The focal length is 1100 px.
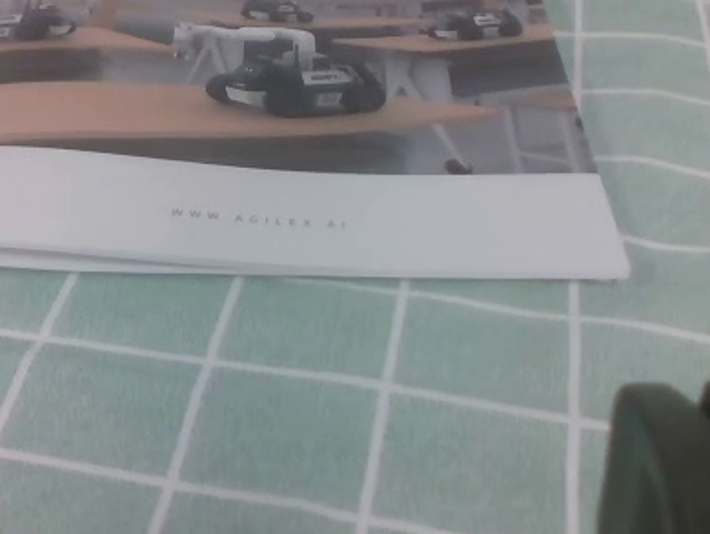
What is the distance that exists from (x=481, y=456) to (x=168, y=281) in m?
0.102

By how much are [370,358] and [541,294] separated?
0.055 metres

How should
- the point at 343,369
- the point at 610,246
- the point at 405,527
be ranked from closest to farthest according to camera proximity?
the point at 405,527, the point at 343,369, the point at 610,246

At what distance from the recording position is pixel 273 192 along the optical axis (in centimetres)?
34.2

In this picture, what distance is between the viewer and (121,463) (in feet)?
0.876

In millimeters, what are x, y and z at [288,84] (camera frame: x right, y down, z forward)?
(-23, -64, 386)

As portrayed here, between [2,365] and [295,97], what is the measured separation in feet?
0.479

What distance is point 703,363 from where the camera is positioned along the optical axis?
0.303 metres

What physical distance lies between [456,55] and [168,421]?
0.192m

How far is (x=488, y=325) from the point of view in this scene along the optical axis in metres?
0.308

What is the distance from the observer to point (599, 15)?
1.427 ft

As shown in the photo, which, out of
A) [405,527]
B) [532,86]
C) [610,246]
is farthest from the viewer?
[532,86]

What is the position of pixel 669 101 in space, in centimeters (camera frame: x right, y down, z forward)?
(10.8, -5.7, 39.3)

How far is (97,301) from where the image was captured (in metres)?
0.307

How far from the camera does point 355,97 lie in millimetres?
383

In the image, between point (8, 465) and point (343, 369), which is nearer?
point (8, 465)

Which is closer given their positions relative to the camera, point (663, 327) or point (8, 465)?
point (8, 465)

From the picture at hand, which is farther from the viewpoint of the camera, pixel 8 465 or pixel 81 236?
pixel 81 236

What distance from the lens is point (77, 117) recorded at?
14.12 inches

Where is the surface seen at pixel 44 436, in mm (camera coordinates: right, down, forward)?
(-78, 43, 272)

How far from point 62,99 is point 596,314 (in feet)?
0.612

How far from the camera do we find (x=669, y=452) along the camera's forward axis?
9.3 centimetres

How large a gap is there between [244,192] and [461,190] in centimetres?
6.8
